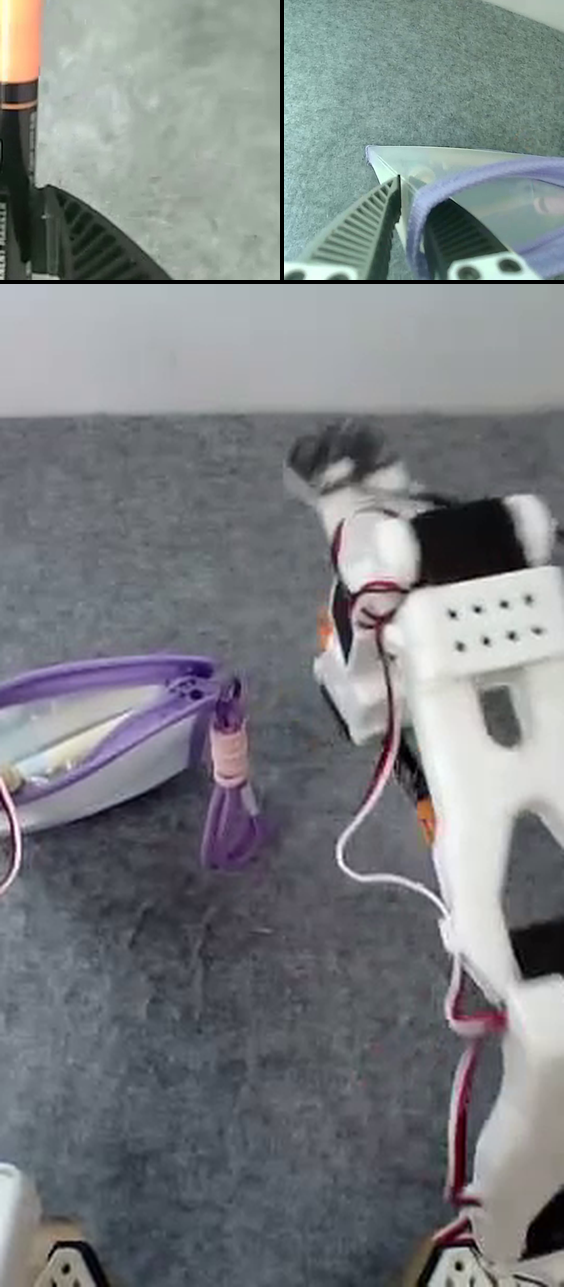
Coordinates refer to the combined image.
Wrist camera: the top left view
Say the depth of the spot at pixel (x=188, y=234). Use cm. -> 25.2 cm
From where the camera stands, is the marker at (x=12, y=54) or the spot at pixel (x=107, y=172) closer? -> the marker at (x=12, y=54)
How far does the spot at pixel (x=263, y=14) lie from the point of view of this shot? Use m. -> 0.226 m
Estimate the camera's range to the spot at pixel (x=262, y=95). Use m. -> 0.238 m
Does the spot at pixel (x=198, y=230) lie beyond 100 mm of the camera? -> yes
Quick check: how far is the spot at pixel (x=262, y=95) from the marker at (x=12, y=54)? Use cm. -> 14.2 cm
